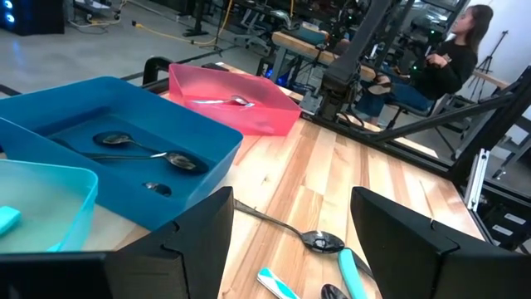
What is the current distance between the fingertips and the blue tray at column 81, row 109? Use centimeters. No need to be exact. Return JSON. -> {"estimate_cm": 43}
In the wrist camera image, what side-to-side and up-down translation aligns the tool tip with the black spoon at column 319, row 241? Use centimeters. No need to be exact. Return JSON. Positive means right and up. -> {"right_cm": 6, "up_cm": -18}
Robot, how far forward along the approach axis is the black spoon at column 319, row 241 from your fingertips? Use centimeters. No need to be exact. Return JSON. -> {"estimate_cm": 20}
